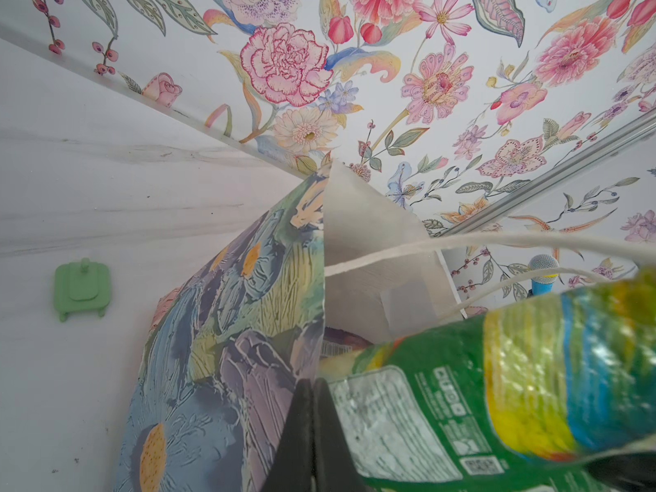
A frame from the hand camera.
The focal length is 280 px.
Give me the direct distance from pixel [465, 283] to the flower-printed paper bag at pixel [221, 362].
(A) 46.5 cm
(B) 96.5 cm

B

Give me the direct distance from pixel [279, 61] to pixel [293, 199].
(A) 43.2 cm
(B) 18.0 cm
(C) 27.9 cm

A

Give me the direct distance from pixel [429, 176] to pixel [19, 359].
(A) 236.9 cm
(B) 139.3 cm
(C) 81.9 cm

C

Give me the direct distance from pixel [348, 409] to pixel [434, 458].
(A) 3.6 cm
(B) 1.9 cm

A

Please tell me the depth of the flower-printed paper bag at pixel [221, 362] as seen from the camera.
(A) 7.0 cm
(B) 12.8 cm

B

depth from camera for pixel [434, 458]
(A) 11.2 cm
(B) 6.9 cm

A

